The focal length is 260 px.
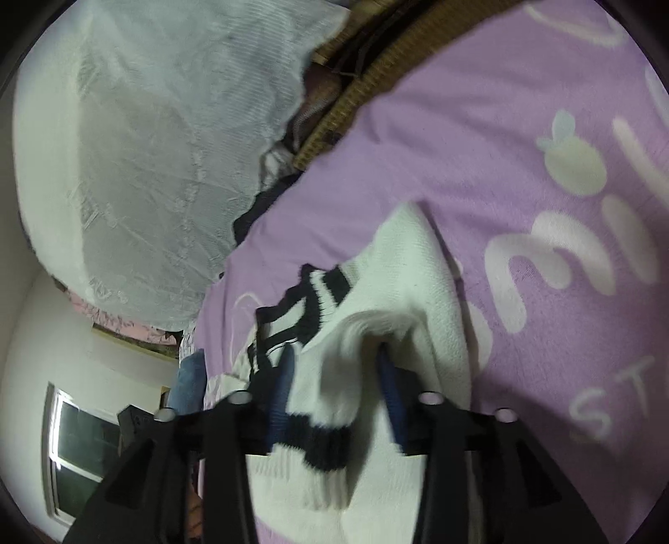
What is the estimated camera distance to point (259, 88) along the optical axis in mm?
313

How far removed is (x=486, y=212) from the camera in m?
0.102

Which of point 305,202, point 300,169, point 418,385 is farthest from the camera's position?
point 300,169

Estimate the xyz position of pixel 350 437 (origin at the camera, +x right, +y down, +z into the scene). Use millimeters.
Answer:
(8, 83, 123)

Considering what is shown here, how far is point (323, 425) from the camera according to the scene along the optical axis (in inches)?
4.75

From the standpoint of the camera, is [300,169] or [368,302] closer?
[368,302]

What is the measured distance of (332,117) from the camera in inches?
14.33

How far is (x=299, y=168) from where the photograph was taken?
0.489 m

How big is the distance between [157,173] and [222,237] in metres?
0.257

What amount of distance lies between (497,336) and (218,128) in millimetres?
514

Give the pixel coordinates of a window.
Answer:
(80, 444)

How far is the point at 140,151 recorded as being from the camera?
396mm

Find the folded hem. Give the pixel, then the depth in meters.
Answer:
(326, 444), 0.119 meters

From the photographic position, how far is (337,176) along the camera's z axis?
209 mm

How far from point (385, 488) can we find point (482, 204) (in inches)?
5.76

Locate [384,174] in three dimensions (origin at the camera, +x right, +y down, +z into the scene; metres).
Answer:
(0.032, -0.074, 0.160)

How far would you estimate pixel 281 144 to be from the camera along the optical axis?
0.433 m

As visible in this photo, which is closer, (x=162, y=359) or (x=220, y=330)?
(x=220, y=330)

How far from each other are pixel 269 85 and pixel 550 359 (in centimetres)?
46.2
